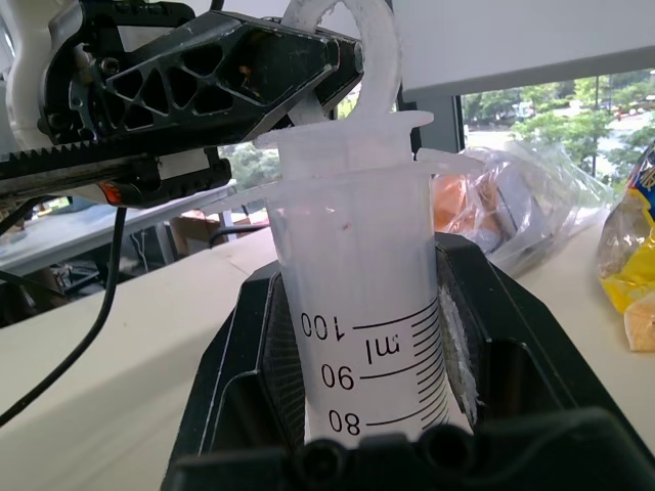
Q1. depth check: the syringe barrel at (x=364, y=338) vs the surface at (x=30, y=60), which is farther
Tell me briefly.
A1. It's the surface at (x=30, y=60).

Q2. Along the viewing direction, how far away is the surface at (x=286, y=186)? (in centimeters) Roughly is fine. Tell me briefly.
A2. About 8 centimetres from the camera.

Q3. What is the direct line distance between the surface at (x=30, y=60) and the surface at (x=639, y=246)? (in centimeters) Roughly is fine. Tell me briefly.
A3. It's about 35 centimetres.

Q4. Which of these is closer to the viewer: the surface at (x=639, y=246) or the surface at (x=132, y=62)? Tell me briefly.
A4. The surface at (x=132, y=62) is in front.

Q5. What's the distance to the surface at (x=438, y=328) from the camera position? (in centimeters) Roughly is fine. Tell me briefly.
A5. About 9 centimetres.

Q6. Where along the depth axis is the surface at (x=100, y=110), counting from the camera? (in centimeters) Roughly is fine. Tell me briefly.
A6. It's about 11 centimetres away.

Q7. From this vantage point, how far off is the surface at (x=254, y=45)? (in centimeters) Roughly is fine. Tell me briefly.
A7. Its depth is about 9 centimetres.

